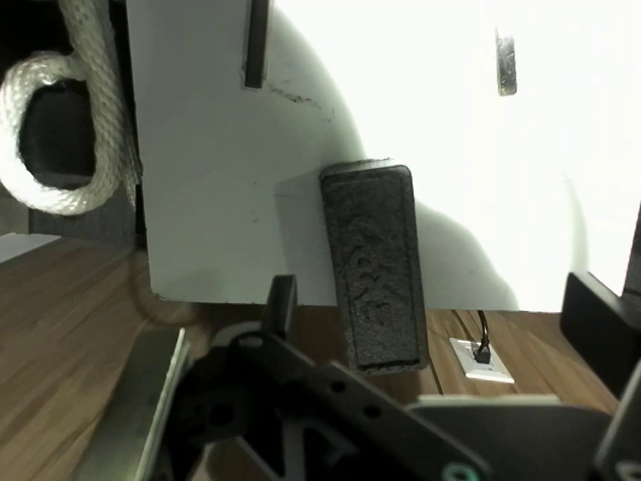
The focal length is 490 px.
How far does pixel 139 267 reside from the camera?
3.853 ft

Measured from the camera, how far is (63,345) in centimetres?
78.6

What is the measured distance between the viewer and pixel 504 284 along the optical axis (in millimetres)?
298

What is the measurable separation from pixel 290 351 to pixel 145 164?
227 mm

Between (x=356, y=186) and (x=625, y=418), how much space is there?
0.194 meters

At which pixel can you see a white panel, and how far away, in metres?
(218,200), 0.302 metres

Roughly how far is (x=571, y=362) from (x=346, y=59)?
88.6cm

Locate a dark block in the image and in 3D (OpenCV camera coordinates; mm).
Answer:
(378, 267), at (33, 15, 275)

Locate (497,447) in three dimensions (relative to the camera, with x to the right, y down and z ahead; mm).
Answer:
(31, 36, 84)

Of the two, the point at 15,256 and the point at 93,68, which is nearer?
the point at 93,68

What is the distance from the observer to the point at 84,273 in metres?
1.097

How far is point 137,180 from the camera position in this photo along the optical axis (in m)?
0.340

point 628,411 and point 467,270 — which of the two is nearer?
point 628,411

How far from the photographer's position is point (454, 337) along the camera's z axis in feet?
3.253

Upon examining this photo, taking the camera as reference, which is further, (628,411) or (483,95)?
(483,95)

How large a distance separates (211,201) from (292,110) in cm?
7.4

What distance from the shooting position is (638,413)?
82 millimetres

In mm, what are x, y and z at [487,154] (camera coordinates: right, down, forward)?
(97, -50, 279)

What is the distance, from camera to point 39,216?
132.7 centimetres
